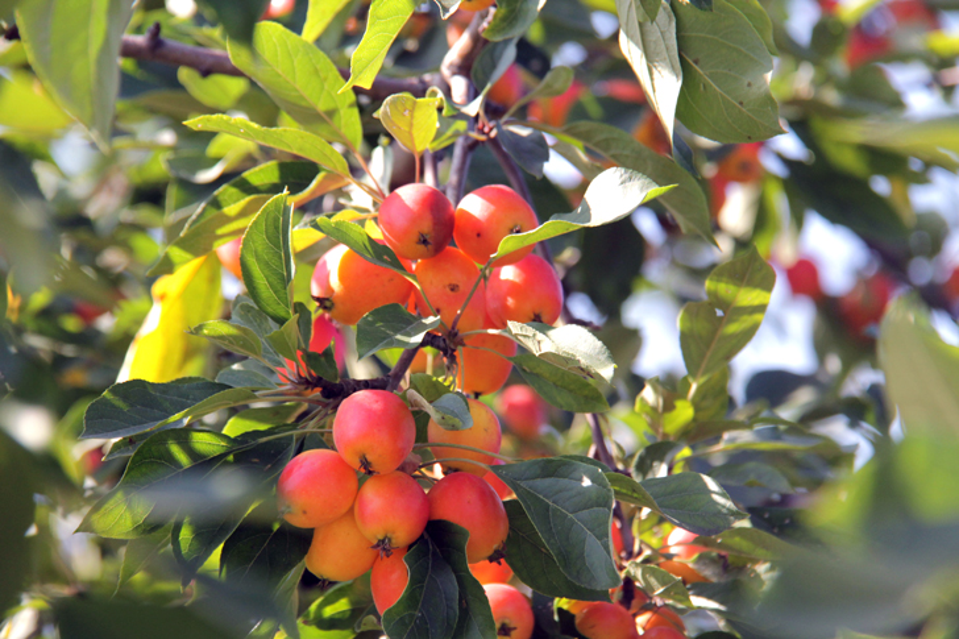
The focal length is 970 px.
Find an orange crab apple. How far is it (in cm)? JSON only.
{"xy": [470, 513], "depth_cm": 29.1}
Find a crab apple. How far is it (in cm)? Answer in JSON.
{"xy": [355, 285], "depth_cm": 33.0}
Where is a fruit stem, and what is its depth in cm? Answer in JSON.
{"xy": [464, 448], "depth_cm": 31.0}
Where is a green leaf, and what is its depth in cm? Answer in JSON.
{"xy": [592, 208], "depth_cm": 28.9}
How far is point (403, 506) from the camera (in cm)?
28.4
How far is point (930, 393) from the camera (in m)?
0.188
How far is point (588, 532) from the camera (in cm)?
28.3
